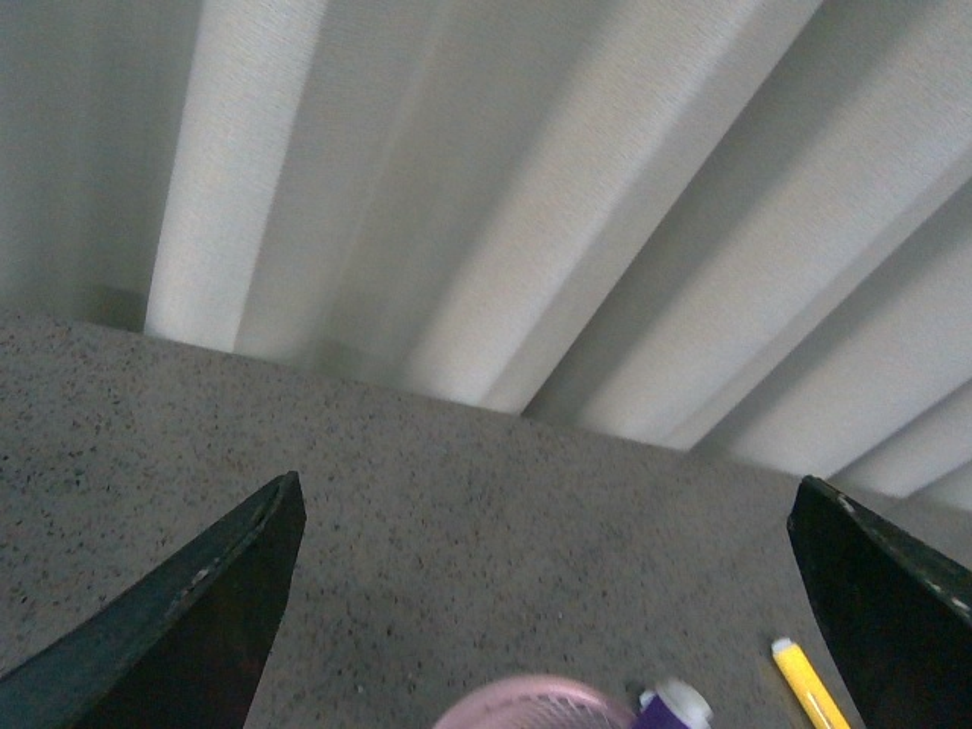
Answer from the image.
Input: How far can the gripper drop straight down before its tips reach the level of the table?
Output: 0.176 meters
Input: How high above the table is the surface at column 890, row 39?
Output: 0.283 meters
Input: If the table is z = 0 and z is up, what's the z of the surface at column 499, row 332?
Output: 0.063 meters
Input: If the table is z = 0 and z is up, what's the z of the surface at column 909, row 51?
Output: 0.283 meters
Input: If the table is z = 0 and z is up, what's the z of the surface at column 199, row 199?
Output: 0.087 meters
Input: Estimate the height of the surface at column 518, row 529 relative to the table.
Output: 0.000 meters
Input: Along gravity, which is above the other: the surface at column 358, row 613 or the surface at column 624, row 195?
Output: the surface at column 624, row 195
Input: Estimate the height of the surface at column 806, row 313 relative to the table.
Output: 0.150 meters
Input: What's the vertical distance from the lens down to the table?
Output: 0.244 meters
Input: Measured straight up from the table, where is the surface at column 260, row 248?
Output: 0.076 meters
